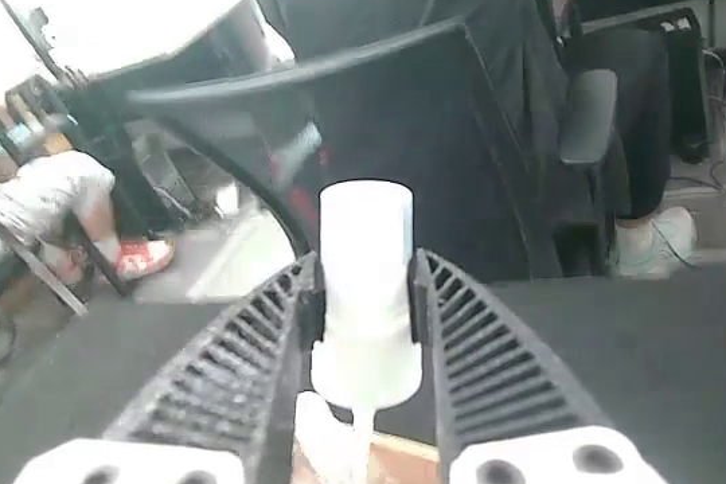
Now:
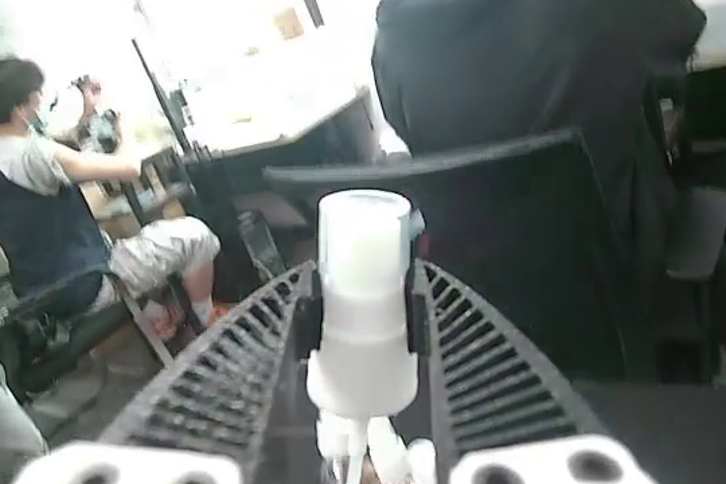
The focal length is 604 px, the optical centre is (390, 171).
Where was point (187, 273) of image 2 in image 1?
[82, 212]
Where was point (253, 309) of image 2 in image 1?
on the gripper
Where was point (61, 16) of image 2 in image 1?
out of view
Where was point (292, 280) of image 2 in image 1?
on the gripper
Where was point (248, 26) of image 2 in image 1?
out of view
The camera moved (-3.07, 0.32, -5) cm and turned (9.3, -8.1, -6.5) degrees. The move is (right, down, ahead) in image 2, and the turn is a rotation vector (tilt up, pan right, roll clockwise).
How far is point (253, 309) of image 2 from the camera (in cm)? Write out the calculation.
Match in image 1: it moves with the camera, so can't triangulate
Depth ~ 11.5 cm
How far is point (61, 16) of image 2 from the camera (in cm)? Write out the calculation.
Match in image 1: out of view, so can't triangulate
Depth ~ 257.5 cm
